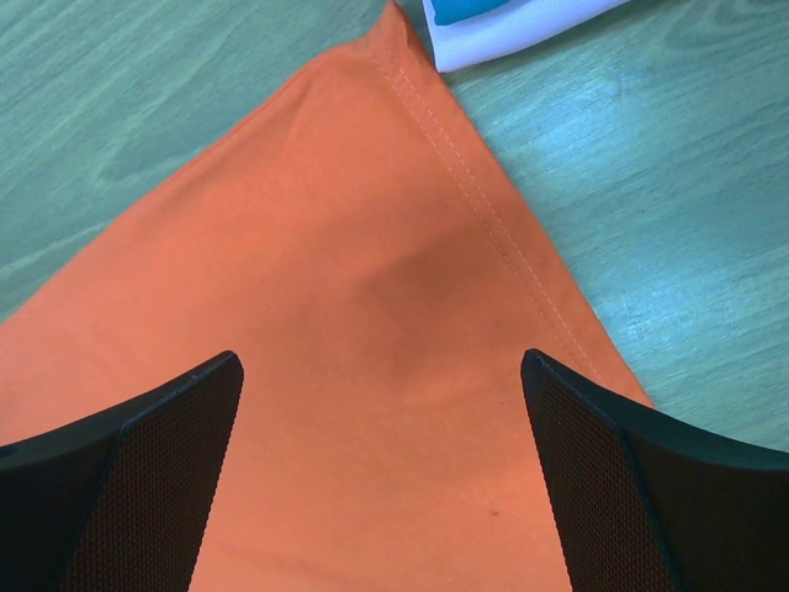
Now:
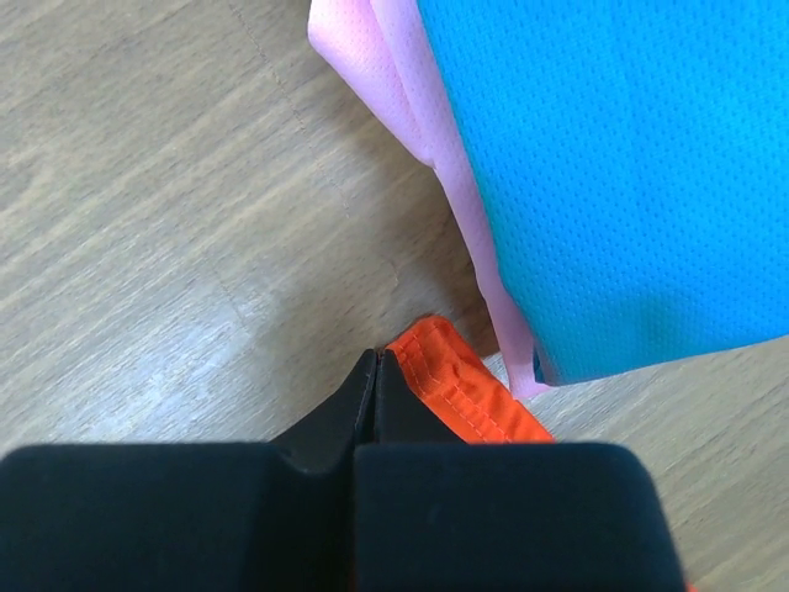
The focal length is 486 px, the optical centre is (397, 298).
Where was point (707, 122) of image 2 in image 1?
out of view
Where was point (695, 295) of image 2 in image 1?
out of view
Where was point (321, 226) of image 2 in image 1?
out of view
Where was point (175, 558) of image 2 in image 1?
on the gripper
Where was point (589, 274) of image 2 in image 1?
out of view
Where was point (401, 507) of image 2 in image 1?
on the gripper
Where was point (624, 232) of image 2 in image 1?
out of view
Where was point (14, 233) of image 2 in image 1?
out of view
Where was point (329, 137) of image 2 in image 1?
out of view
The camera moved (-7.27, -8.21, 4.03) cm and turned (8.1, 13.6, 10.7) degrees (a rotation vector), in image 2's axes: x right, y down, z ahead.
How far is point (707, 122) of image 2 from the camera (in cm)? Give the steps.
Match in image 1: out of view, so can't triangulate
Estimated depth ≈ 7.1 cm
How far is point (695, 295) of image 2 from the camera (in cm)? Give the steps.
Match in image 1: out of view, so can't triangulate
Estimated depth ≈ 8.3 cm
